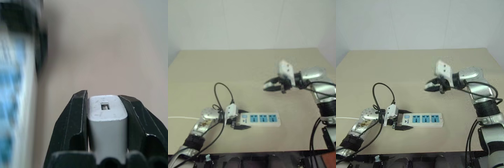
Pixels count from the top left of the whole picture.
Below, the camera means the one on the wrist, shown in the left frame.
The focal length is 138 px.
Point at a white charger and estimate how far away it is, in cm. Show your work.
Location: (107, 122)
Opposite edges: (89, 129), (127, 129)
Apparent span = 127 - 89 = 38 px
Actual span ≈ 2.0 cm
Distance from the camera = focal length * actual span / apparent span = 138 * 2.0 / 38 = 7.3 cm
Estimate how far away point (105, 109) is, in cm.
7.9
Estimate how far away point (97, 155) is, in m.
0.077
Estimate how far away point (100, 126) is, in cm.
7.1
